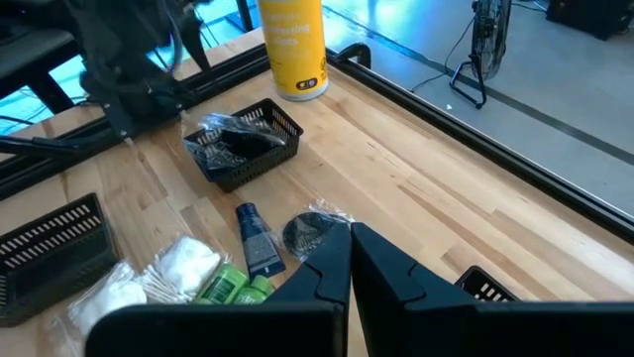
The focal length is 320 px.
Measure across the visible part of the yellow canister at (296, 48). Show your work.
Actual size ~ 9.9 cm
Endpoints: (267, 51), (324, 46)
Apparent size = sqrt((324 - 267)**2 + (51 - 46)**2) = 57 px
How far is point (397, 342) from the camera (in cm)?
6.1
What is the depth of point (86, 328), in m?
0.362
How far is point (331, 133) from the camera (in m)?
0.558
